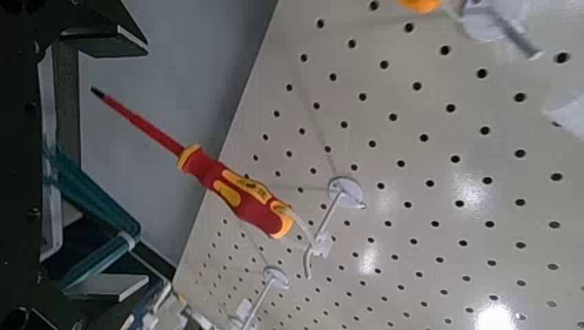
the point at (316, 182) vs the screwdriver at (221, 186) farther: point at (316, 182)
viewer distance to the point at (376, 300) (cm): 33.5
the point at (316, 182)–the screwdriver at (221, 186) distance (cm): 10.4
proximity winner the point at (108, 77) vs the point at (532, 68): point at (532, 68)
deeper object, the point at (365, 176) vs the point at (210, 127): point at (210, 127)
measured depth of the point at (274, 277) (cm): 38.6
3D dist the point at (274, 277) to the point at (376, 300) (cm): 12.9
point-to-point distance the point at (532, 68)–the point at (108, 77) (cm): 45.3
